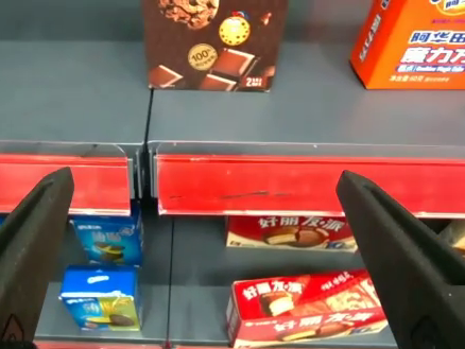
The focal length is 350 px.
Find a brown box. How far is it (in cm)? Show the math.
Pixel: (211, 37)
Endpoints: (145, 45), (278, 45)
Size in the image = 278 - 145 = 133 px
Actual size ~ 8.9 cm
Distance = focal length * actual size / size in the image = 350 * 8.9 / 133 = 23.4 cm
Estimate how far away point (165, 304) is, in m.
0.564
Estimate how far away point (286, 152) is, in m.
0.218
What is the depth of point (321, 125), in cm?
22.9
